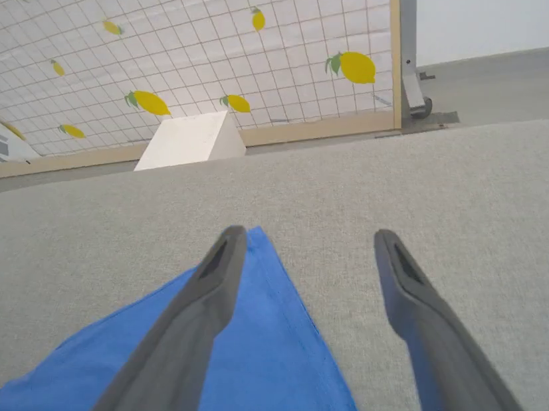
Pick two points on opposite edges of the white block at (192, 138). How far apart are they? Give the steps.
Actual span ≈ 25.4 cm
Edge pixels: (148, 145), (238, 132)
Span in pixels = √((238 - 148)² + (145 - 132)²) = 91 px
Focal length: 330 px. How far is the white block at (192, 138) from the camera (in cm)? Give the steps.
Distance = focal length · actual span / span in pixels = 330 · 25.4 / 91 = 92.1 cm
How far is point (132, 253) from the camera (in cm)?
35.6
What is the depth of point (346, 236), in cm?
30.7
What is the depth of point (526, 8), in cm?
82.5
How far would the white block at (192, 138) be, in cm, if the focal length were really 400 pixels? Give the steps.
Distance = focal length · actual span / span in pixels = 400 · 25.4 / 91 = 111.6 cm
